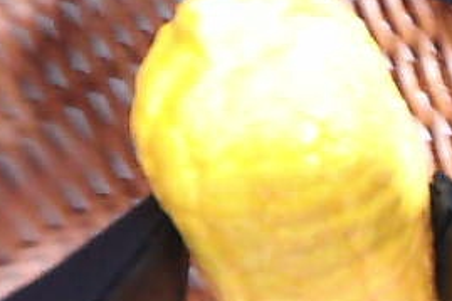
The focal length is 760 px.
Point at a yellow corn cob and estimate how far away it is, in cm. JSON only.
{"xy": [289, 179], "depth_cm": 13.3}
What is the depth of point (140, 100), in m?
0.14
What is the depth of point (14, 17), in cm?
18.3
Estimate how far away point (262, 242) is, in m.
0.14
